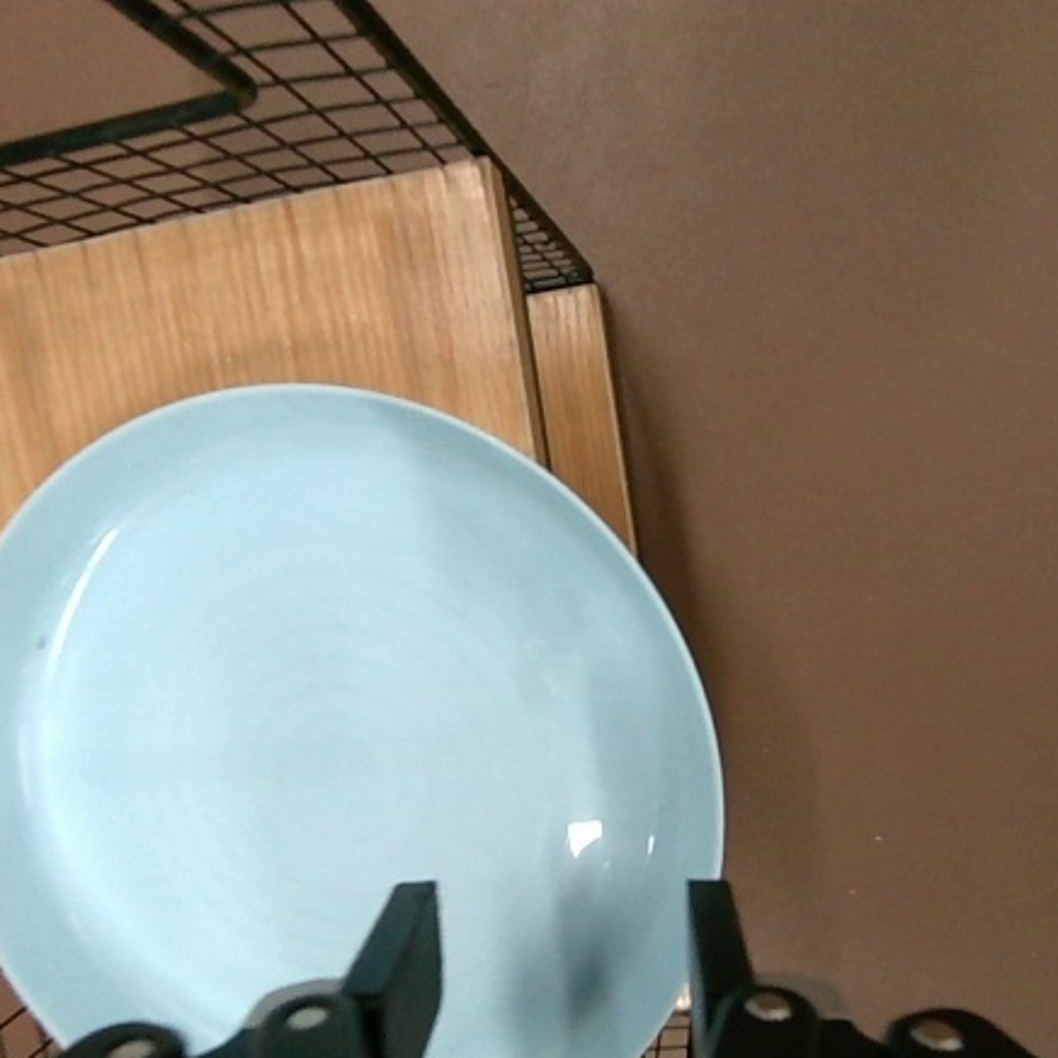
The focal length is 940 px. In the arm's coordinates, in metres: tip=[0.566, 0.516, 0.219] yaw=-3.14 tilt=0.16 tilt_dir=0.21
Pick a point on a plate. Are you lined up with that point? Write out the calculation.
Plate: pixel (302, 653)
Going straight down, the gripper lands at: (603, 823)
Error right in the picture: about -0.069 m
Error up in the picture: about 0.036 m
Picture right, in the arm's axes = (cos(yaw), sin(yaw)) = (cos(-3.14), sin(-3.14)) = (-1.000, -0.002)
Picture up, in the arm's axes = (-sin(yaw), cos(yaw)) = (0.002, -1.000)
Move = error right * picture right + error up * picture up = -0.069 * (-1.000, -0.002) + 0.036 * (0.002, -1.000) = (0.069, -0.036) m
Goal = tip + move = (0.566, 0.516) + (0.069, -0.036) = (0.635, 0.480) m
Distance to move = sqrt(0.069^2 + (-0.036)^2) = 0.078 m
Lined up (within 0.02 m)? 0.078 >= 0.02, so no
